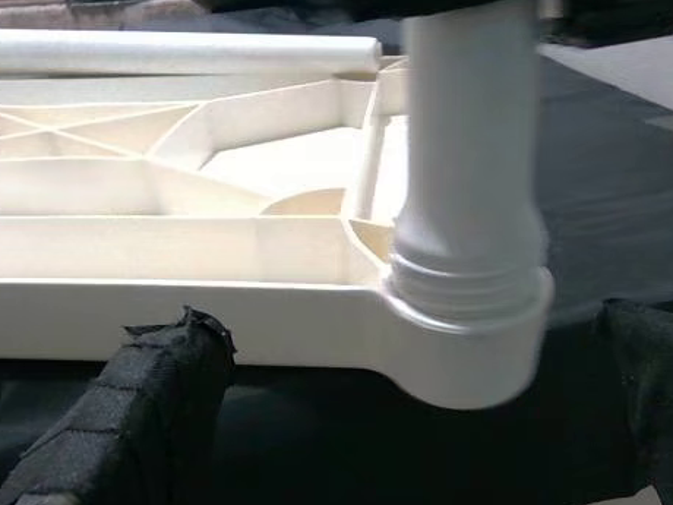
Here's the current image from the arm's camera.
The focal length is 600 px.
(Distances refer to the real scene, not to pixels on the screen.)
The distance separating the spot at x=653, y=385 and the spot at x=401, y=492 is roughly 165 millimeters.
In the depth comparison of the spot at x=508, y=308 and the spot at x=79, y=502, the closer one is the spot at x=79, y=502.
As the crow flies, the spot at x=411, y=429 to the spot at x=79, y=502 is 172 millimeters.
A string stretched from the spot at x=508, y=308 to the spot at x=25, y=357 would measure 174 millimeters.
Of the spot at x=653, y=385 and the spot at x=401, y=492, the one sitting further away is the spot at x=401, y=492.
